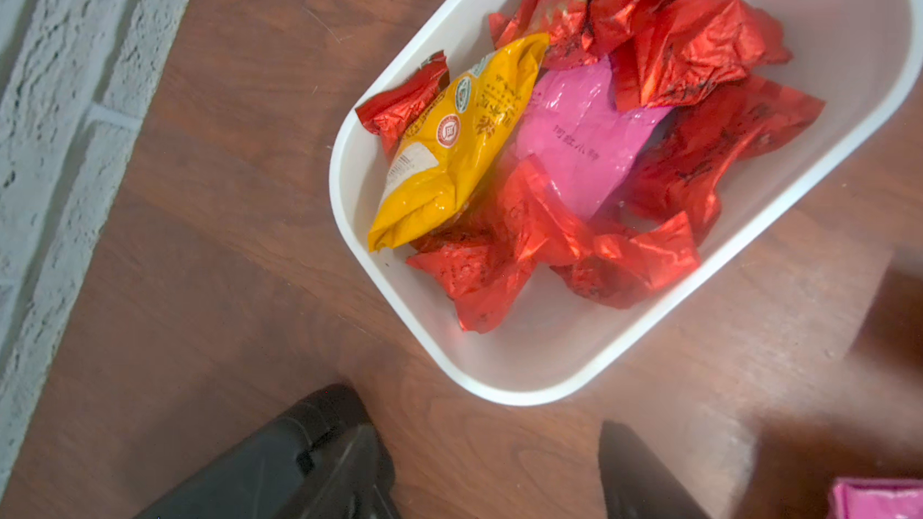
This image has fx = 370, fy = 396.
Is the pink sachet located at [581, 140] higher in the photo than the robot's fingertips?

Yes.

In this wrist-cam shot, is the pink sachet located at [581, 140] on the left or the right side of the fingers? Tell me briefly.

It's right for the pink sachet located at [581, 140].

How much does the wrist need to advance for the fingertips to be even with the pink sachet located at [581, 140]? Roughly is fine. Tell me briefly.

That'd be 123 millimetres.

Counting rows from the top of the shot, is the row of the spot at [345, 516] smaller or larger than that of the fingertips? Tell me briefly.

The row number is larger for the spot at [345, 516].

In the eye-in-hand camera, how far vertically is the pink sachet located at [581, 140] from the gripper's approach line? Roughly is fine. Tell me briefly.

Go 41 millimetres up.

